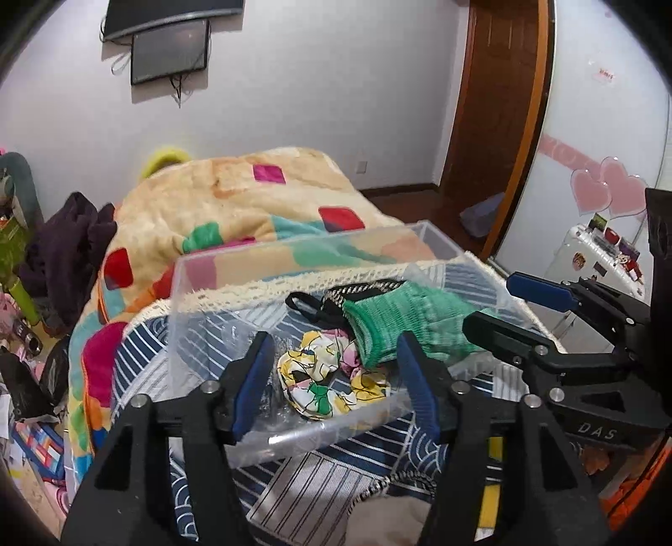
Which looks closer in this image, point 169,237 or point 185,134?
point 169,237

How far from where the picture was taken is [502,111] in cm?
133.9

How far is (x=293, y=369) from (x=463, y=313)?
0.402ft

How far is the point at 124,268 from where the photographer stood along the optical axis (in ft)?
1.34

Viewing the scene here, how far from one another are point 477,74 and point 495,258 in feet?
4.93

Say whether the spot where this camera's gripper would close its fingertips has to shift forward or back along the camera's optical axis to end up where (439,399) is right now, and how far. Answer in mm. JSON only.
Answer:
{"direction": "back", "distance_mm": 57}

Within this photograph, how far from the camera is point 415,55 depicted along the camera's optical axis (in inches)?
51.73

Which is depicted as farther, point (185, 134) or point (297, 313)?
point (185, 134)

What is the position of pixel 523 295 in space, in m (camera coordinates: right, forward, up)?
(0.136, 0.153, -0.017)

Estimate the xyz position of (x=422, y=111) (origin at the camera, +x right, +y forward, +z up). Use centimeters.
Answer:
(67.9, 168.2, 126.5)

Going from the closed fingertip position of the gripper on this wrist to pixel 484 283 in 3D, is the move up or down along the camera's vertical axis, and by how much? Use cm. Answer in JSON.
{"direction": "up", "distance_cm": 2.4}

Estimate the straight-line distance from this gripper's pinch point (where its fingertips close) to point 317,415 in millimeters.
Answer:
70

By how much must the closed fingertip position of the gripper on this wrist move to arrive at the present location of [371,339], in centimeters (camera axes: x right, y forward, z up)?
(2.3, 3.2, -0.9)

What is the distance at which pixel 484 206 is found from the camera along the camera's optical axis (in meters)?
1.55

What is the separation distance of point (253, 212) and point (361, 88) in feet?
4.58

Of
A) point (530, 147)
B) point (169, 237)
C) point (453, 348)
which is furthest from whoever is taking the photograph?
point (530, 147)

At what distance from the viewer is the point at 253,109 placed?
115.0 centimetres

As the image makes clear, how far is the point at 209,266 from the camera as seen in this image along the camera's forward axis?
0.680 ft

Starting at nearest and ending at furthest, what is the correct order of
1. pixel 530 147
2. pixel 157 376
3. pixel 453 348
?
pixel 453 348 < pixel 157 376 < pixel 530 147

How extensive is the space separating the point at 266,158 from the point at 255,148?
760 millimetres

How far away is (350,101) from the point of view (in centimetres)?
138.3

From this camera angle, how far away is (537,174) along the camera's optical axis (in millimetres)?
896

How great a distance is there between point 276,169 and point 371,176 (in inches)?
53.02

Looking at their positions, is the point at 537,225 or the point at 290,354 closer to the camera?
the point at 290,354

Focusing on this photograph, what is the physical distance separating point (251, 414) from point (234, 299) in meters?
0.19

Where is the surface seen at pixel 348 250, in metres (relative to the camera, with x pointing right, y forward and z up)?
(0.012, 0.264, 0.022)

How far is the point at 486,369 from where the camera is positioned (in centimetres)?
20.6
